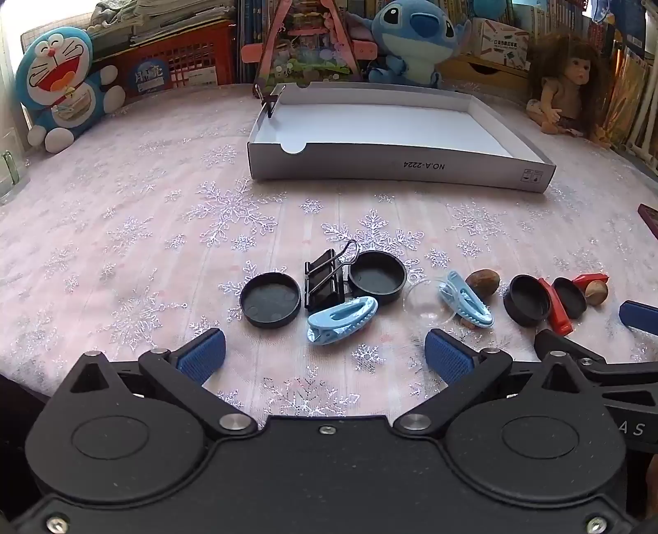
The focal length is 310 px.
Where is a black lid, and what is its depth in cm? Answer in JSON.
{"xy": [270, 300], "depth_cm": 16.8}
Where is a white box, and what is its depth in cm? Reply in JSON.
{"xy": [395, 166], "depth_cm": 24.8}
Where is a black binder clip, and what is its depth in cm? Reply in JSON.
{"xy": [325, 279], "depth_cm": 16.8}
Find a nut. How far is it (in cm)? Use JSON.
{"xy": [484, 280], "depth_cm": 16.6}
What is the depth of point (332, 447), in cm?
5.4
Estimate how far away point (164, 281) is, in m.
0.18
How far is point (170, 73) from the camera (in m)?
0.48
